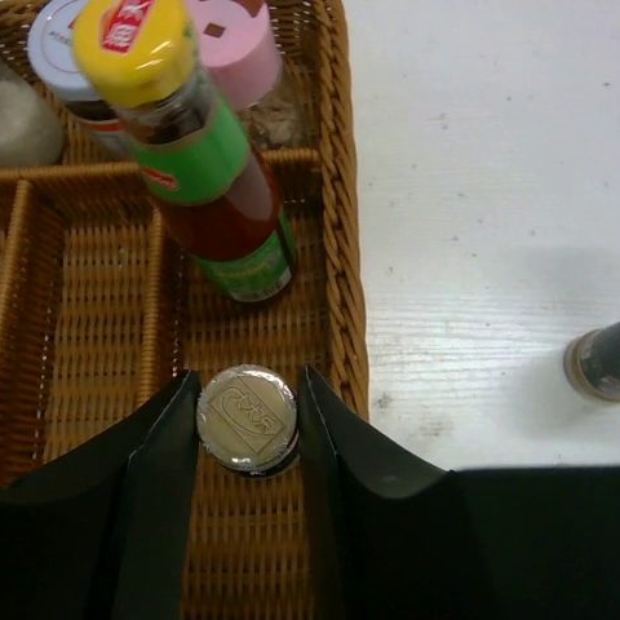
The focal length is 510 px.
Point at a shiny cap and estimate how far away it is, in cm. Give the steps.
Pixel: (246, 416)
Edges: (247, 364), (247, 474)
Size in pixels = 474 - 364 = 110 px
Actual size ≈ 2.9 cm
Distance from the camera = focal length · actual size / size in pixels = 510 · 2.9 / 110 = 13.4 cm
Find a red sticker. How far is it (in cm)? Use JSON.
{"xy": [125, 22], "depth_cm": 13.1}
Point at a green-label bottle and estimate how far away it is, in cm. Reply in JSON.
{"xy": [220, 181], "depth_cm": 17.9}
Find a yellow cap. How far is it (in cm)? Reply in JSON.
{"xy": [137, 53], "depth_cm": 12.8}
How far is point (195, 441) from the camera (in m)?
0.140
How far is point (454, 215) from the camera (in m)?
0.312
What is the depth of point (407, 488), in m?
0.065
